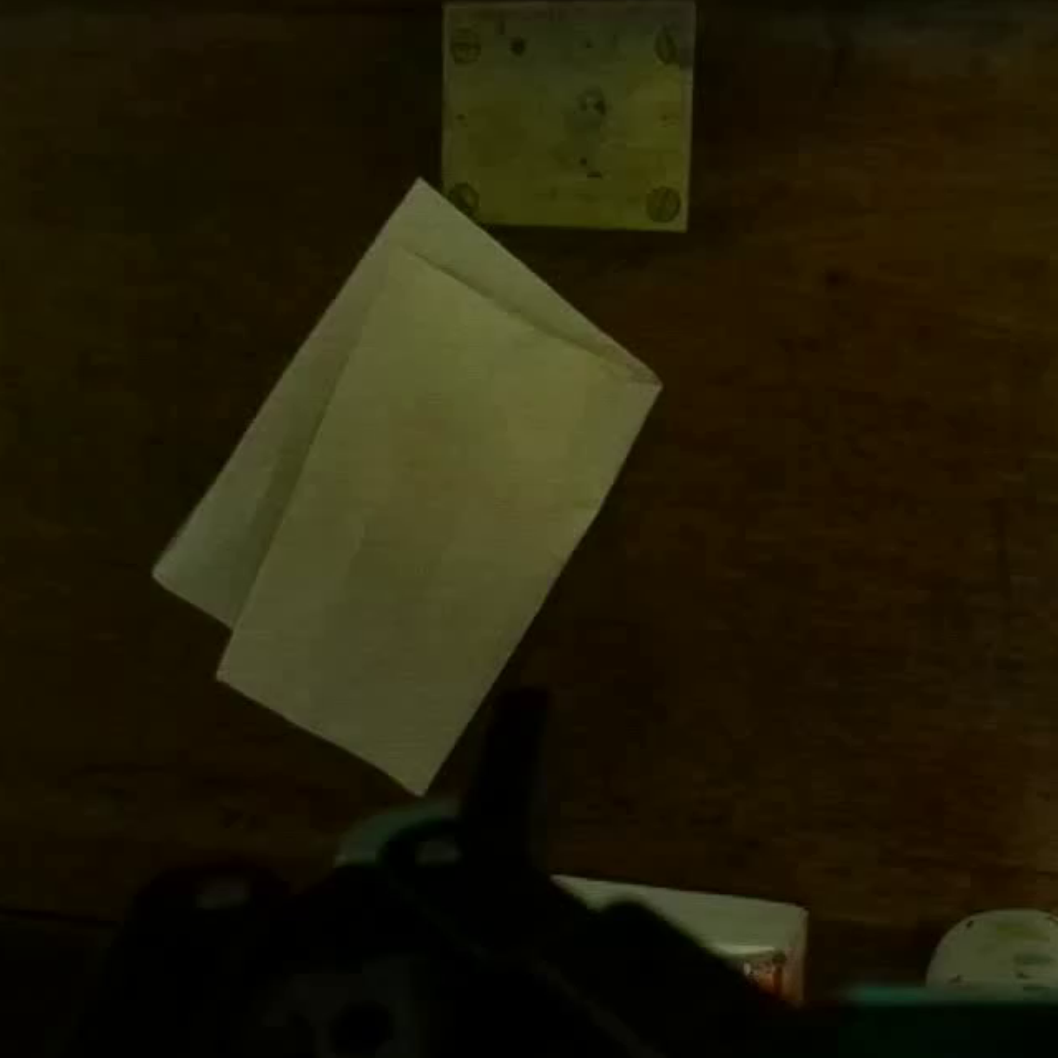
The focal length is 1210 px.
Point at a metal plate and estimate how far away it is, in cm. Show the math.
Location: (567, 116)
Endpoints: (442, 112), (693, 115)
Span in the image = √((693 - 442)² + (115 - 112)²) = 251 px
Physical span ≈ 7.9 cm
Distance = focal length · physical span / span in the image = 1210 · 7.9 / 251 = 38.1 cm
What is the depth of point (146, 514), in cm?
42.9
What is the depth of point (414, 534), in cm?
40.8
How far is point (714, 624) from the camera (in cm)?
39.9
